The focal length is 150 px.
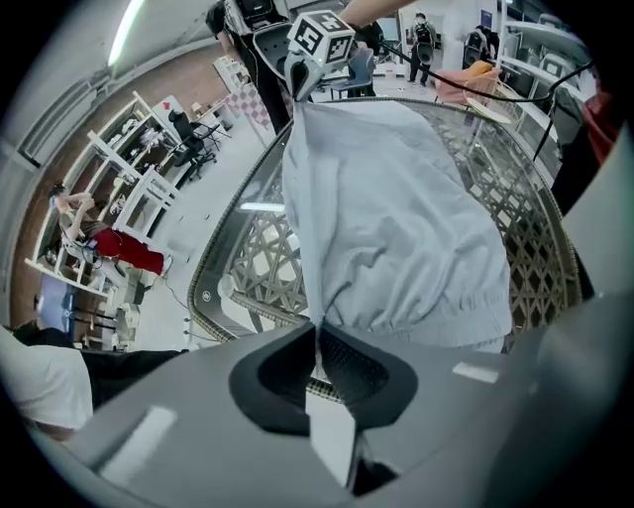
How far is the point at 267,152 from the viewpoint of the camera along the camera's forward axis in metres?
0.294

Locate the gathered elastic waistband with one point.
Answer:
(416,320)

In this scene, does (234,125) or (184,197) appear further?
(234,125)

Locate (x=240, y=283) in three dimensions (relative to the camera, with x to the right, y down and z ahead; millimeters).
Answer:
(-103, 46, 190)

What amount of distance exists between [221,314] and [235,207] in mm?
177

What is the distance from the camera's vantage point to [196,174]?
2.060 metres

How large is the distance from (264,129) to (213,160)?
1.536 m

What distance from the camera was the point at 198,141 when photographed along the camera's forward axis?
72.22 inches

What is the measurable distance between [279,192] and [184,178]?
3.733 metres

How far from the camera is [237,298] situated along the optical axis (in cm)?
18.0

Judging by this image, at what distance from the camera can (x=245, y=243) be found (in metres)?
0.214

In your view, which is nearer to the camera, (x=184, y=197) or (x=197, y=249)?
(x=197, y=249)

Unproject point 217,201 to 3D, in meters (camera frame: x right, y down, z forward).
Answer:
(-1.185, -0.584, 1.570)

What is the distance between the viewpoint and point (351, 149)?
21.4 centimetres

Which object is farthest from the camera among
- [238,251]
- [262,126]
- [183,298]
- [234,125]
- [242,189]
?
[234,125]

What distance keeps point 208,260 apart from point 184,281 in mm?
1549

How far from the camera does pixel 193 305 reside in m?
0.179

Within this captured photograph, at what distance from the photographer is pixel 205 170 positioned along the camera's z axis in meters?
2.173
